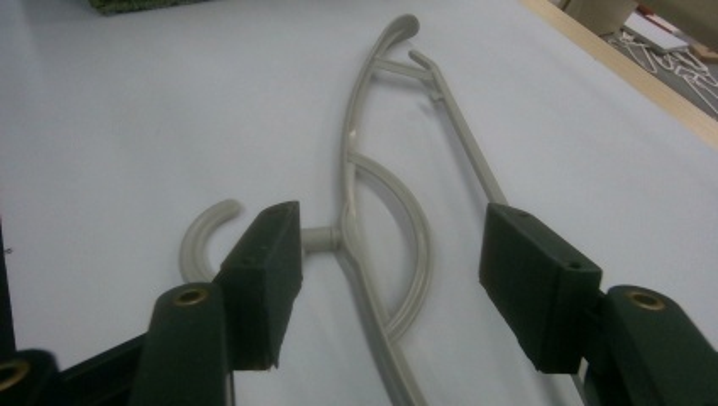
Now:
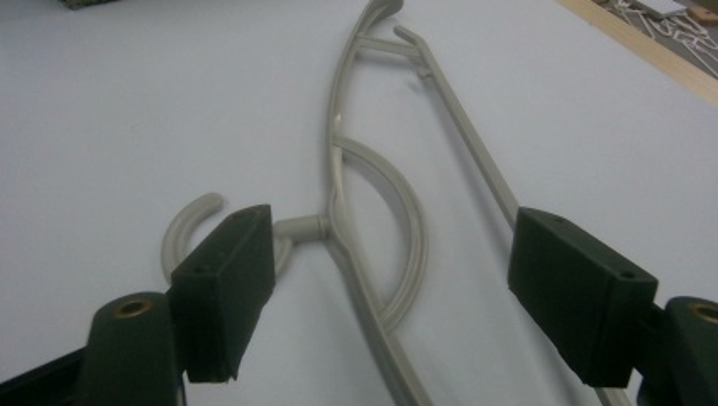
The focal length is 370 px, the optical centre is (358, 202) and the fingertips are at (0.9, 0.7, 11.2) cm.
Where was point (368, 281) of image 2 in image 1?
[375, 292]
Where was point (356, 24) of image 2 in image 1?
[374, 46]
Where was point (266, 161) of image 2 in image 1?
[282, 172]
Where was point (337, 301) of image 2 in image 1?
[345, 311]
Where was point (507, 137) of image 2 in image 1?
[511, 163]
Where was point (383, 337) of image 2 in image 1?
[387, 347]
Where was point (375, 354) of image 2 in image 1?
[378, 363]
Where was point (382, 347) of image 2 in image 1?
[386, 356]
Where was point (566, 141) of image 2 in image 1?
[566, 169]
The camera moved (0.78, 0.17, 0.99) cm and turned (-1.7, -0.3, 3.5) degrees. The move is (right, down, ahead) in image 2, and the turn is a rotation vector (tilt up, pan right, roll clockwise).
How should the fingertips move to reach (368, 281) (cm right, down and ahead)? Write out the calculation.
In image 1: (375, 292)
Lens distortion: small
With the camera's turn undone = (375, 292) rotated by (1.7, 0.3, -3.5) degrees = (382, 279)
Disparity in x = 382 - 368 = 14 px
Pixels from centre = 382 - 358 = 24 px
Depth = (focal length * move right - pixels from centre * move ahead) / disparity = (370 * 0.78 - 24 * 0.99) / 14 = (288.6 - 23.76) / 14 = 264.84 / 14 = 18.9 cm
Right of the camera = (x - centre x) * depth / focal length = (368 - 358) * 18.9 / 370 = 0.5 cm
Down from the camera = (y - centre y) * depth / focal length = (281 - 202) * 18.9 / 370 = 4.0 cm
From the fingertips = (right, down, depth) - fingertips = (0.5, 4.0, 18.9) - (0.9, 0.7, 11.2) = (-0.4, 3.3, 7.7) cm
Between the fingers? no
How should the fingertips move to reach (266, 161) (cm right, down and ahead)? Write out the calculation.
In image 1: (282, 172)
Lens distortion: small
With the camera's turn undone = (282, 172) rotated by (1.7, 0.3, -3.5) degrees = (282, 166)
Disparity in x = 282 - 266 = 16 px
Pixels from centre = 282 - 358 = -76 px
Depth = (focal length * move right - pixels from centre * move ahead) / disparity = (370 * 0.78 - (-76) * 0.99) / 16 = (288.6 - (-75.24)) / 16 = 363.84 / 16 = 22.7 cm
Right of the camera = (x - centre x) * depth / focal length = (266 - 358) * 22.7 / 370 = -5.6 cm
Down from the camera = (y - centre y) * depth / focal length = (161 - 202) * 22.7 / 370 = -2.5 cm
From the fingertips = (right, down, depth) - fingertips = (-5.6, -2.5, 22.7) - (0.9, 0.7, 11.2) = (-6.5, -3.2, 11.5) cm
Between the fingers? no
